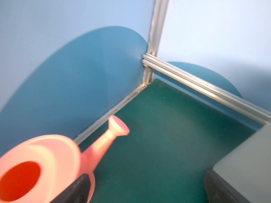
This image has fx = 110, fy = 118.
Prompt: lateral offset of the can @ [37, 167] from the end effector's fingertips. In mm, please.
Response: Left: 127 millimeters.

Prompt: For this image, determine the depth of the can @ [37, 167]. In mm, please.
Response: 135 millimeters.

